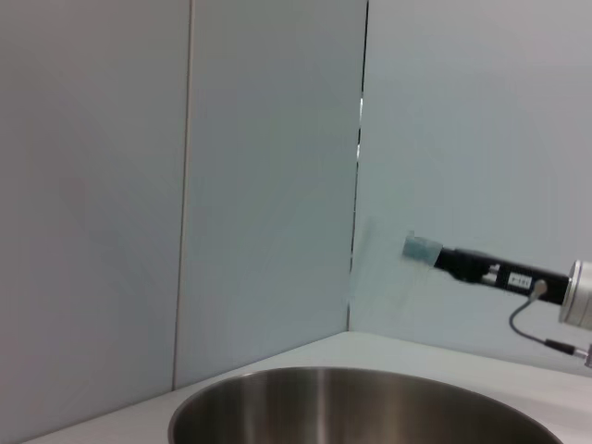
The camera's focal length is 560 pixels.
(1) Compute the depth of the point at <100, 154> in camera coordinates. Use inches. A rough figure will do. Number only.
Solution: 21
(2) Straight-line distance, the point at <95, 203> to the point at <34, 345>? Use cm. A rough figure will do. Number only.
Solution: 13
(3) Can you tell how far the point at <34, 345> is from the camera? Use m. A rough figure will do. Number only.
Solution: 0.48
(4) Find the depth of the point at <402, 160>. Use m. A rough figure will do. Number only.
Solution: 0.90
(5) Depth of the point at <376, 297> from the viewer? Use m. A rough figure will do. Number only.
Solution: 0.93
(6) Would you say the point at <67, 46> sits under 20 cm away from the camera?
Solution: No
